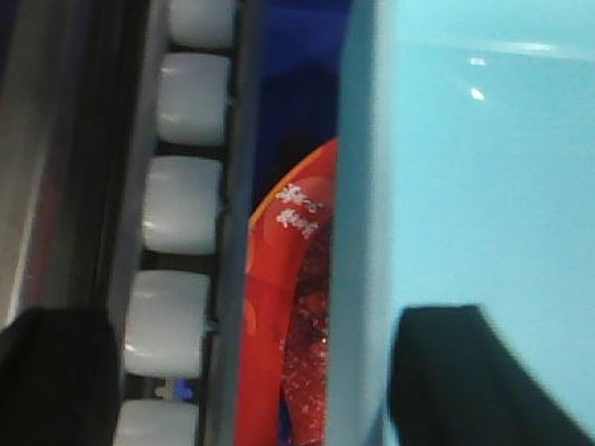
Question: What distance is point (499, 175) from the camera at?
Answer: Looks like 9.6 inches.

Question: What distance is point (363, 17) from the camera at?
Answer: Looks like 6.5 inches.

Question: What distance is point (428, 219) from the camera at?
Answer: Looks like 9.7 inches.

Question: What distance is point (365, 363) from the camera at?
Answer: Looks like 4.8 inches.

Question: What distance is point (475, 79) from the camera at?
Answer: Looks like 10.0 inches.

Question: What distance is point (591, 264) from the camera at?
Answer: Looks like 9.4 inches.

